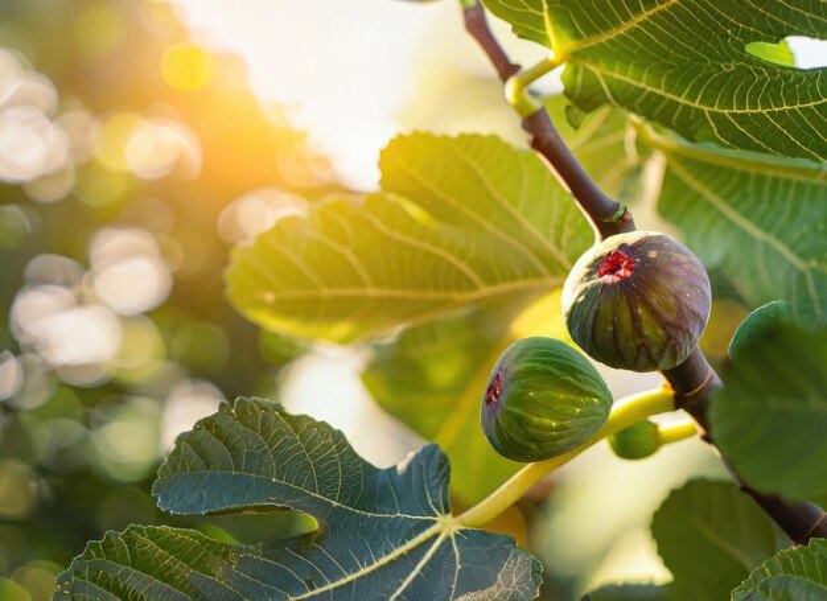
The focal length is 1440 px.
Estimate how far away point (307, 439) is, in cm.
41.0
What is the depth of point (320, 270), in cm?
55.6
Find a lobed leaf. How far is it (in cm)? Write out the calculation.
Location: (412, 245)
Edges: (230, 295), (568, 200)
Size in the image = √((568 - 230)² + (295 - 200)²) = 351 px
True size ≈ 13.3 cm
Distance from the camera = focal length × true size / size in the image = 1440 × 13.3 / 351 = 54.6 cm
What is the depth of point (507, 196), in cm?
51.4
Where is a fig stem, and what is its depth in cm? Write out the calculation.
Location: (544, 468)
Edges: (460, 523), (669, 391)
Size in the image = √((669 - 460)² + (523 - 391)²) = 247 px
True size ≈ 6.8 cm
Distance from the camera = focal length × true size / size in the image = 1440 × 6.8 / 247 = 39.6 cm
